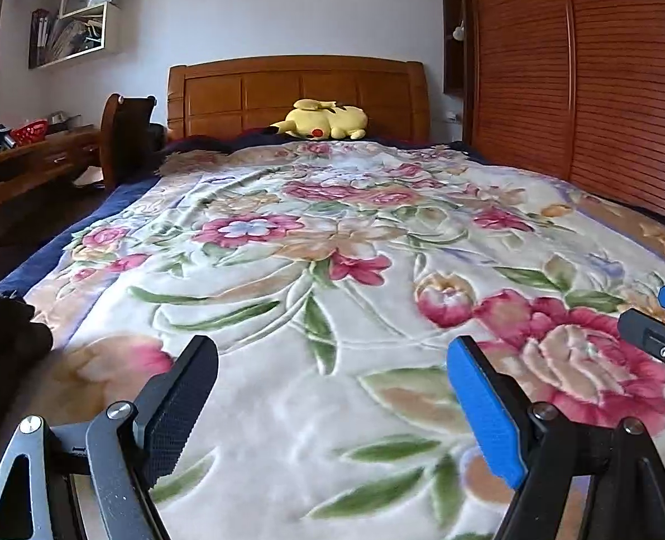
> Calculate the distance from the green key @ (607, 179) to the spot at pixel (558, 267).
Can't see any green key
> If I drew a straight line from the spot at pixel (357, 256) to the spot at pixel (461, 204), how long would it be?
0.393m
> Locate the floral blanket with one point.
(340, 240)
> Guess how far the yellow plush toy is from the lens.
1.502m
